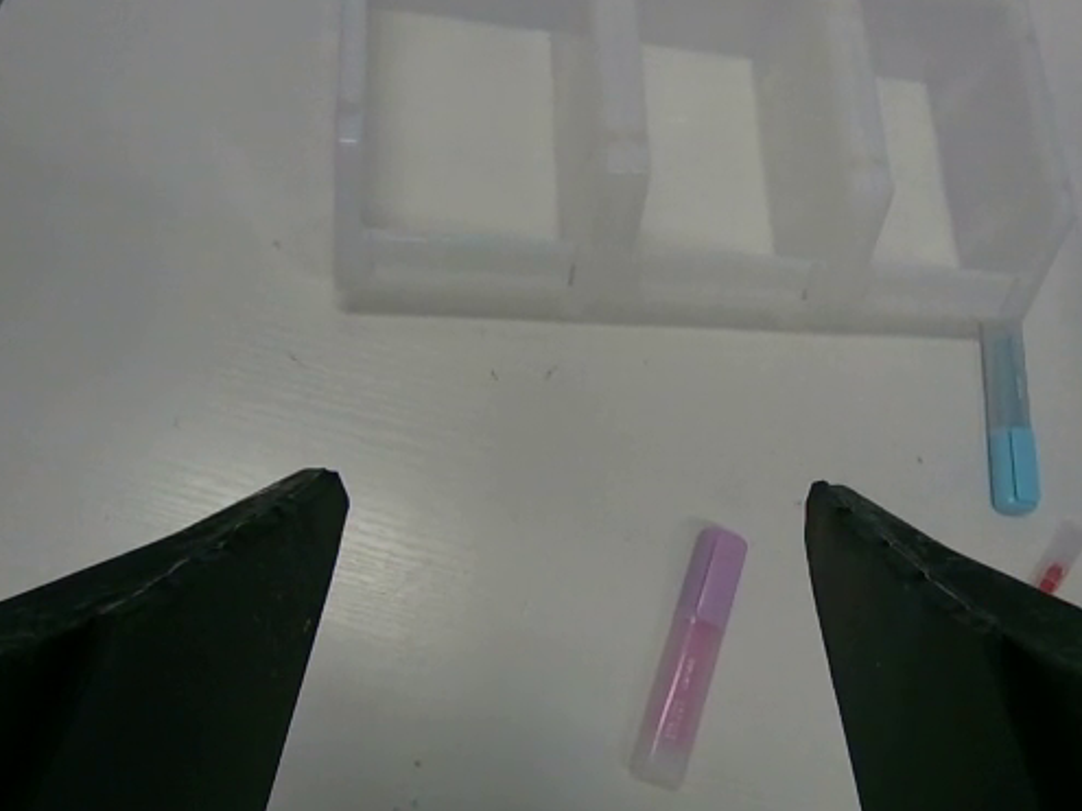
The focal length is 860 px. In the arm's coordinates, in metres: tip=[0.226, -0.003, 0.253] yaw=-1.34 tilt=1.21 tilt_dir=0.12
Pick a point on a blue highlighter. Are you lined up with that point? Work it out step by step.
Blue highlighter: pixel (1013, 462)
Spot straight below the gripper: (434, 603)
Offset right in the picture ≈ 0.300 m
Offset up in the picture ≈ 0.080 m
Picture right, in the arm's axes = (cos(yaw), sin(yaw)) = (cos(-1.34), sin(-1.34)) = (0.229, -0.973)
Picture up, in the arm's axes = (-sin(yaw), cos(yaw)) = (0.973, 0.229)
Move = offset right × picture right + offset up × picture up = 0.300 × (0.229, -0.973) + 0.080 × (0.973, 0.229) = (0.147, -0.274) m
New position = tip + move = (0.226, -0.003) + (0.147, -0.274) = (0.373, -0.277) m
Distance to move = √(0.147² + (-0.274)²) = 0.311 m
Lined up (within 0.02 m)? 0.311 ≥ 0.02, so no
